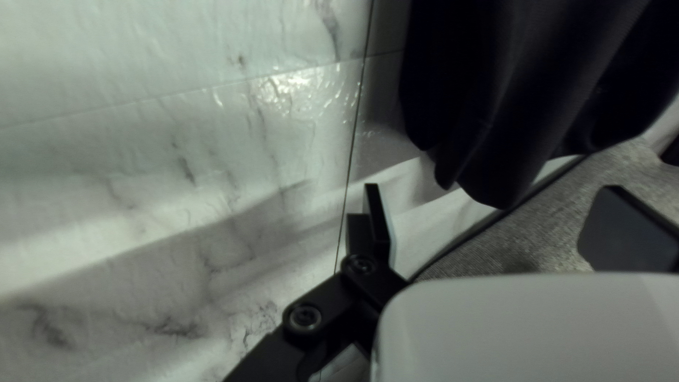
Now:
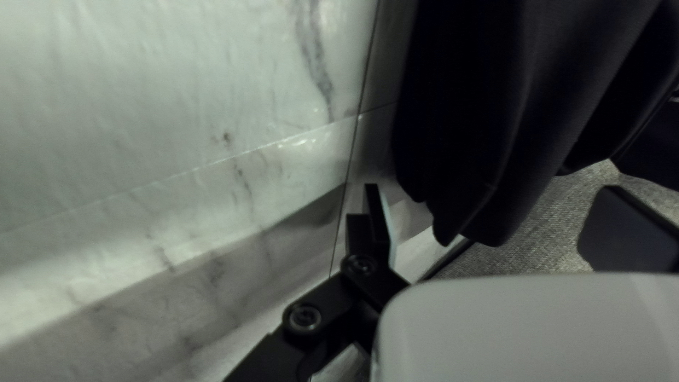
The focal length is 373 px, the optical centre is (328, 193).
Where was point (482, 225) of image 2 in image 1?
[491, 183]
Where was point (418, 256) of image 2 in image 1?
[434, 226]
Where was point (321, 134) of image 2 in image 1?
[328, 72]
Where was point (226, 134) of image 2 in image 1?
[240, 57]
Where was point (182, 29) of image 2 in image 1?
out of view
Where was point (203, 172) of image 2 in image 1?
[221, 91]
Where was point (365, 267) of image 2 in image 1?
on the gripper
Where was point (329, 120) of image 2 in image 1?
[336, 59]
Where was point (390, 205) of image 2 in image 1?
[402, 161]
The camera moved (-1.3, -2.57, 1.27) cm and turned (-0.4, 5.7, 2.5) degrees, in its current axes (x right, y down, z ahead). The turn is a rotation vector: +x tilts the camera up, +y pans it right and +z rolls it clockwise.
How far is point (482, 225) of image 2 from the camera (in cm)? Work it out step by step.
Match in image 1: (491, 183)
Lens distortion: small
Without the rotation = (491, 183) rotated by (0.4, -5.7, -2.5) degrees = (448, 175)
Shift in y = 175 - 225 = -50 px
Pixels from centre = 175 - 193 = -18 px
Depth = (focal length · move down - pixels from centre · move ahead) / shift = (373 · (-2.57) - (-18) · 1.27) / (-50) = (-958.61 - (-22.86)) / (-50) = -935.75 / (-50) = 18.7 cm
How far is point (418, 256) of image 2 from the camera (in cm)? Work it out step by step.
Match in image 1: (434, 226)
Lens distortion: small
Without the rotation = (434, 226) rotated by (0.4, -5.7, -2.5) degrees = (396, 219)
Shift in y = 219 - 256 = -37 px
Pixels from centre = 219 - 193 = 26 px
Depth = (focal length · move down - pixels from centre · move ahead) / shift = (373 · (-2.57) - 26 · 1.27) / (-37) = (-958.61 - 33.02) / (-37) = -991.63 / (-37) = 26.8 cm
